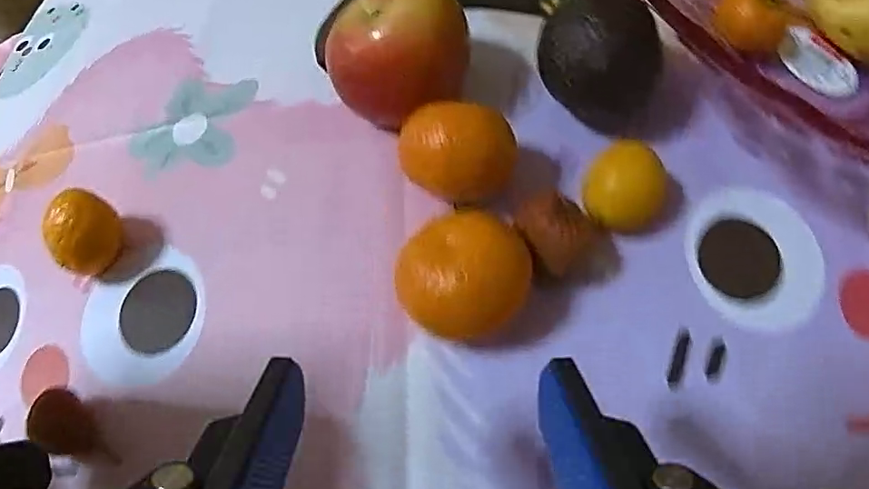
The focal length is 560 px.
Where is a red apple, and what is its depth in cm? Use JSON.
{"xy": [396, 52], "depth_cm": 21.4}
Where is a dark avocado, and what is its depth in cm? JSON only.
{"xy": [597, 60], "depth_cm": 20.3}
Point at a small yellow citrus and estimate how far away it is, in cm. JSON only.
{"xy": [623, 192], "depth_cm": 19.5}
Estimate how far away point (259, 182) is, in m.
0.248
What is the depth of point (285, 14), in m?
0.316
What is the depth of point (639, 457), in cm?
8.3
